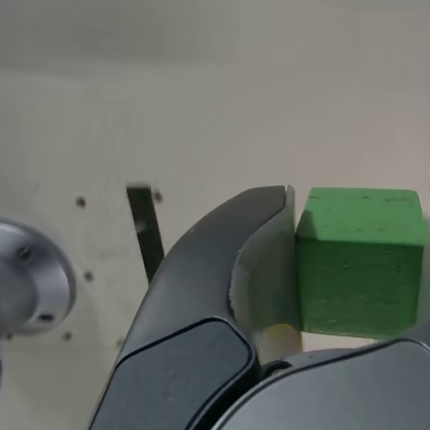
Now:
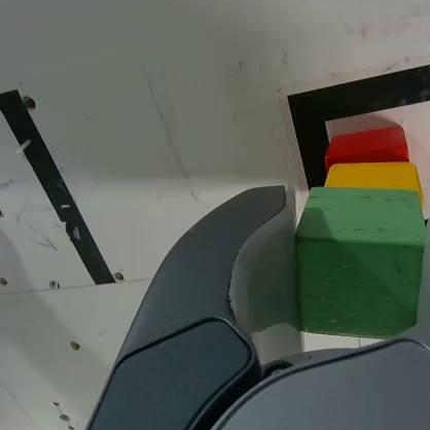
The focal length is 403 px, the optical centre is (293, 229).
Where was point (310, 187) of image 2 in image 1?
hidden
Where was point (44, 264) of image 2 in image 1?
[119, 325]
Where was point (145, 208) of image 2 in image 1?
hidden
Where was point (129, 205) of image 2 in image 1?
hidden
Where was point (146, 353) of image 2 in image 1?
on the gripper
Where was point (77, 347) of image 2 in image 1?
hidden
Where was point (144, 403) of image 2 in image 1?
on the gripper
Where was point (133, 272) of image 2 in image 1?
hidden
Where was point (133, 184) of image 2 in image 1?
hidden
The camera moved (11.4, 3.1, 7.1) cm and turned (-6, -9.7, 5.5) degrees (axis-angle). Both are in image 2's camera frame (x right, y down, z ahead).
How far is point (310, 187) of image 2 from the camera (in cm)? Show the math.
Same point in image 1: hidden, so can't triangulate
Estimated depth: about 24.9 cm
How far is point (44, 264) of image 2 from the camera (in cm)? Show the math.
Same point in image 1: (119, 325)
Lens distortion: small
Corrected for the turn = (119, 325) rotated by (6, 9.7, -5.5) degrees = (205, 289)
Shift in x = 205 - 44 = 161 px
Pixels from centre = 205 - 293 = -88 px
Depth = (focal length * move right - pixels from centre * move ahead) / shift = (403 * 11.4 - (-88) * 7.1) / 161 = (4594.2 - (-624.8)) / 161 = 5219 / 161 = 32.4 cm
